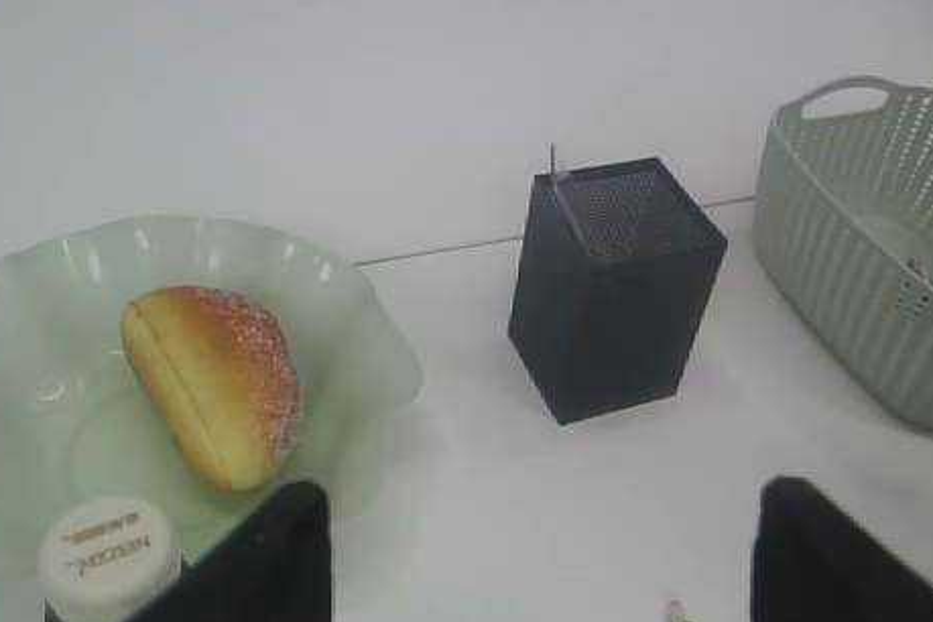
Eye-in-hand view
What translation of the gripper, in its own frame, lands the fingertips on the bottle? (in mm) Number only. Positive means left and down and forward.
[+106, +79, +107]
Is the gripper going to be short of the black pen holder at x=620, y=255 even after moving 700 mm in the direction it points? (Y/N)
N
In the left-right direction, how far is the black pen holder from the fingers? (in mm) Number only. Count left as positive.
-38
